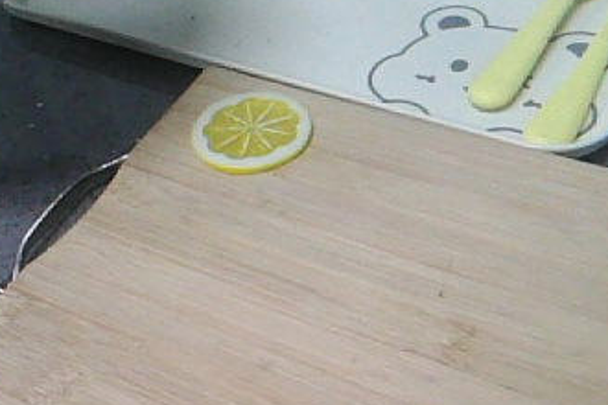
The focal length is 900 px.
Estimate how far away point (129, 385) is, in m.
0.359
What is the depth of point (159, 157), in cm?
44.0
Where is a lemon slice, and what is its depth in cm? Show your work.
Pixel: (251, 133)
Edge pixels: (191, 140), (310, 125)
Apparent size = √((310 − 191)² + (140 − 125)²) = 120 px
Physical size ≈ 5.7 cm
Depth = focal length × physical size / apparent size = 900 × 5.7 / 120 = 42.8 cm
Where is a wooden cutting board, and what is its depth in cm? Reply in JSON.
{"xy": [238, 363], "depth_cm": 35.8}
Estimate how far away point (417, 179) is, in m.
0.408
